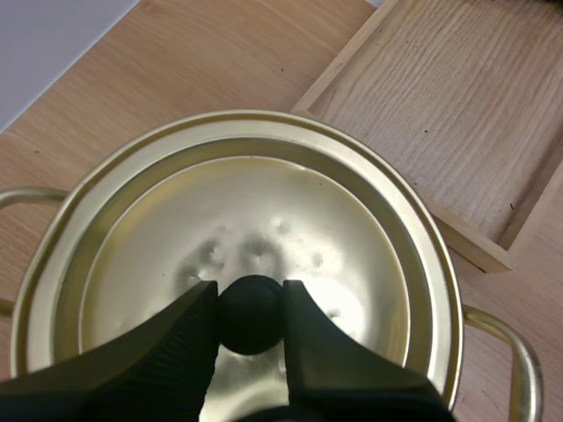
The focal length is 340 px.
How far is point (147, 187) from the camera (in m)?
0.146
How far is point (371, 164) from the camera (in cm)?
15.1
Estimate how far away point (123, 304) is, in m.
0.137
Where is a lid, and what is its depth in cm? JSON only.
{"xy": [230, 195], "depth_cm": 14.7}
